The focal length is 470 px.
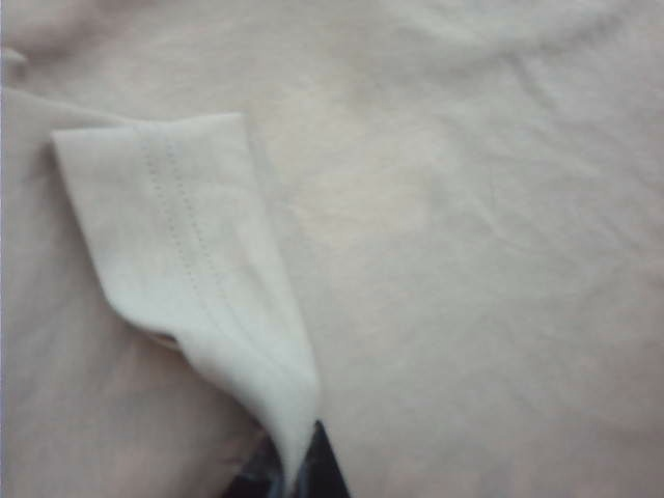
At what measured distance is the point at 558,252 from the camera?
16.4 centimetres

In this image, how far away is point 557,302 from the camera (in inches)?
6.33

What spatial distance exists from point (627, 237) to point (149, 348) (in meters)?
0.16

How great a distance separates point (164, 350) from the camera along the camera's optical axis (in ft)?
0.35

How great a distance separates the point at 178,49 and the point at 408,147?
7.5 cm

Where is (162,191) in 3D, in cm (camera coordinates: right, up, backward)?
(-4.0, 1.3, -10.6)

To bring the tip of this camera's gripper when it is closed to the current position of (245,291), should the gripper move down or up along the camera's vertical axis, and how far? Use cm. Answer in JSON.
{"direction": "up", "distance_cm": 2.8}

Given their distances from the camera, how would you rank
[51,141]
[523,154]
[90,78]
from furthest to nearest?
[523,154] > [90,78] > [51,141]

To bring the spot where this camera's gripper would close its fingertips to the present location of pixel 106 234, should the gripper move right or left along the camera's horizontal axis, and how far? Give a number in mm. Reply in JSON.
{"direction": "left", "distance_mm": 40}

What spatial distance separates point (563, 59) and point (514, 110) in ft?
0.10

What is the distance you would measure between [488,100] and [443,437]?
0.11m

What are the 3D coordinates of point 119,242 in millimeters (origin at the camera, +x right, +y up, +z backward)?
(-47, 2, -101)

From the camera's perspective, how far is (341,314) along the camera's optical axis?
0.457ft

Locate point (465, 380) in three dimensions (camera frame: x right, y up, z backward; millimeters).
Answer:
(39, -41, -148)

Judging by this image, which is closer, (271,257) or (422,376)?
(271,257)

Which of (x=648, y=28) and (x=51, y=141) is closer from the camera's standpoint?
(x=51, y=141)

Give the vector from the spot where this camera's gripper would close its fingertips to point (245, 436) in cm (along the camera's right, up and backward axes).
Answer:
(-1.4, -0.7, -1.8)

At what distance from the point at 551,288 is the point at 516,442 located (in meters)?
0.05

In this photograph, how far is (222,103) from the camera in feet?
0.46

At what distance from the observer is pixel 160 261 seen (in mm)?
103

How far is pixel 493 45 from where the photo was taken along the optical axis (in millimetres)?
165

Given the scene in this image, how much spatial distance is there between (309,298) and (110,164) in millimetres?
63

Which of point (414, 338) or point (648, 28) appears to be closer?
point (414, 338)

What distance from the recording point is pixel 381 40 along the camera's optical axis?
15.2 centimetres

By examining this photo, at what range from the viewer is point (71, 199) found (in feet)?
0.33

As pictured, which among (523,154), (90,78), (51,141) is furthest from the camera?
(523,154)

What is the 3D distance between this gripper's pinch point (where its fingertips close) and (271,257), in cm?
4.3
